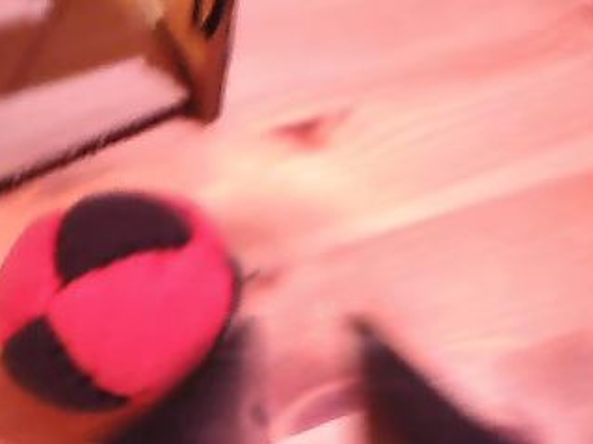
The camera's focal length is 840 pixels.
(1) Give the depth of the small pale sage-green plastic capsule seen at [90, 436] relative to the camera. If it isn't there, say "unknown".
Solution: unknown
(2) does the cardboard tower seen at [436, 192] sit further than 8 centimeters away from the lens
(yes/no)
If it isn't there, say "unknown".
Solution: unknown
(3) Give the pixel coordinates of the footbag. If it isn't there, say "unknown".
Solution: [110, 298]
